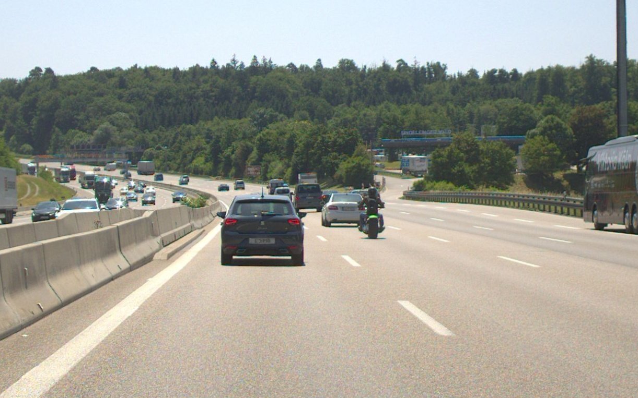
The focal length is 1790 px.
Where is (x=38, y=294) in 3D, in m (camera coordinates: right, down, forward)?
(-3.16, 1.07, 20.10)

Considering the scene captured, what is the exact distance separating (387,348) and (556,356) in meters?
1.62

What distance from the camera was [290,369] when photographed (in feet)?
49.0

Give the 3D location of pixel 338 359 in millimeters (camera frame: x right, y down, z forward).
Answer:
(169, 1405, 15754)

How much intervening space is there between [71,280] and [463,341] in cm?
674

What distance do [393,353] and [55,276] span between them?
6.19 meters

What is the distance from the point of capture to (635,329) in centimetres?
1951

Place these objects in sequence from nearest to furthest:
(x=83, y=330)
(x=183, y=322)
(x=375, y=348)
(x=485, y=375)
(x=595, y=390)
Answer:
(x=595, y=390), (x=485, y=375), (x=375, y=348), (x=83, y=330), (x=183, y=322)

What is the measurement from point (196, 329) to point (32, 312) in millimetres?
1741

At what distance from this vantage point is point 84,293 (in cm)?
2313

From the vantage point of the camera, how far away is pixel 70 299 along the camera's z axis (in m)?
21.7

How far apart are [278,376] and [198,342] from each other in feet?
10.3

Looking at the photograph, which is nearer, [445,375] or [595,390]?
[595,390]

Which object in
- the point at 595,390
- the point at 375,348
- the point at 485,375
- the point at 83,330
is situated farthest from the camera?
the point at 83,330

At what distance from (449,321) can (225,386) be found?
721 centimetres

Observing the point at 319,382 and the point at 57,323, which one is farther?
the point at 57,323

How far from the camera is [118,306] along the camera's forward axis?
2246 centimetres

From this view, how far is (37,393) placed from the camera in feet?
42.7

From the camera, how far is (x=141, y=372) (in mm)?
14506

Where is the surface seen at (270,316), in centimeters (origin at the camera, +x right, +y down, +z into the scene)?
(-57, 138, 2102)

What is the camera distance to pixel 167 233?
133ft

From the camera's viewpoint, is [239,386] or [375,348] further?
[375,348]

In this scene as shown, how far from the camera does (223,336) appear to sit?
714 inches
